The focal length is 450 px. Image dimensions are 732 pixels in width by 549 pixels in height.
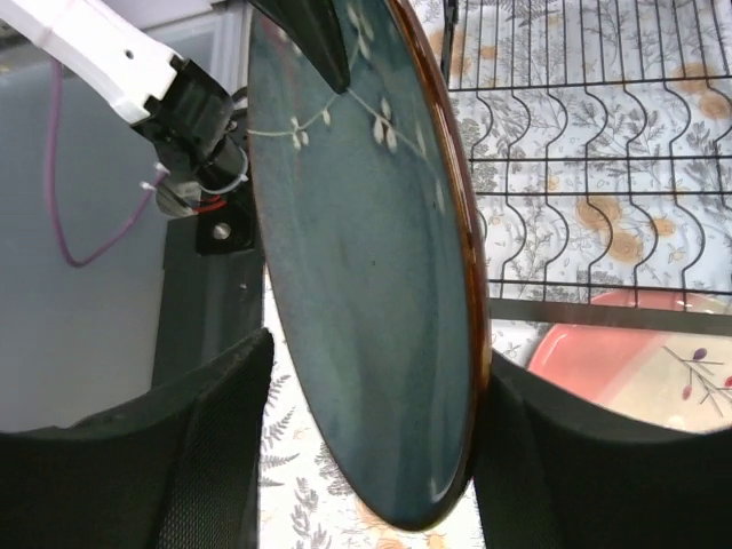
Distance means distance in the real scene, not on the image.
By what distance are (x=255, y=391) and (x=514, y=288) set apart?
1.081 feet

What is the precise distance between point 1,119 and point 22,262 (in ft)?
0.933

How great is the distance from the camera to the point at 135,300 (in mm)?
505

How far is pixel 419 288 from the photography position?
0.121m

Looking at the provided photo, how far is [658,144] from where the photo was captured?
43.0 cm

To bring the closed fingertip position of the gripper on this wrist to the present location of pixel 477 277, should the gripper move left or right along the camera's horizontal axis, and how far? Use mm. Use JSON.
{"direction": "right", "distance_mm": 22}

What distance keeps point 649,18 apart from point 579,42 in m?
0.076

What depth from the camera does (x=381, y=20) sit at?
105mm

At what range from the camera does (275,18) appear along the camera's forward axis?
0.509 feet

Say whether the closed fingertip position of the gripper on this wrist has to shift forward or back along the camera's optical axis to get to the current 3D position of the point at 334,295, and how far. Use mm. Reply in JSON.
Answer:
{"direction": "forward", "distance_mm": 40}

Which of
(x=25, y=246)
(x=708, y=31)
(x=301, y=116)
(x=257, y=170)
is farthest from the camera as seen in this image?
(x=25, y=246)

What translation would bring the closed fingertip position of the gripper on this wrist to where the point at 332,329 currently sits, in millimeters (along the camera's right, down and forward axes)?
(-13, 3, 45)

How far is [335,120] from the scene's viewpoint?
162 mm

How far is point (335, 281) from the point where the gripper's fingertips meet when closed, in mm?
43

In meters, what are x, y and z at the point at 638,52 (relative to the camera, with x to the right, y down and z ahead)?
(0.289, -0.241, 0.471)

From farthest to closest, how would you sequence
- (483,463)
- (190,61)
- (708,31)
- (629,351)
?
(708,31)
(190,61)
(629,351)
(483,463)

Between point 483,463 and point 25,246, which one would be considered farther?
point 25,246

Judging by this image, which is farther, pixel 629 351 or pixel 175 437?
pixel 629 351

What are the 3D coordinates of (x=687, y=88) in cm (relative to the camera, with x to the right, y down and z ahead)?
(32.1, -19.1, 44.4)

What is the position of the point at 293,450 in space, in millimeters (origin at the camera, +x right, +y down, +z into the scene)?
(-66, 154, 405)

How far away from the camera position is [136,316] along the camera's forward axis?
0.497 meters

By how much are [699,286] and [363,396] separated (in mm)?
351

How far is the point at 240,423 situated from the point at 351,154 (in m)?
0.094

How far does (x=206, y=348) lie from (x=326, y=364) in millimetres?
298

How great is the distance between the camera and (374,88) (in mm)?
129

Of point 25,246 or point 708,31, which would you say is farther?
point 25,246

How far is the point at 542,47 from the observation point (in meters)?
0.497
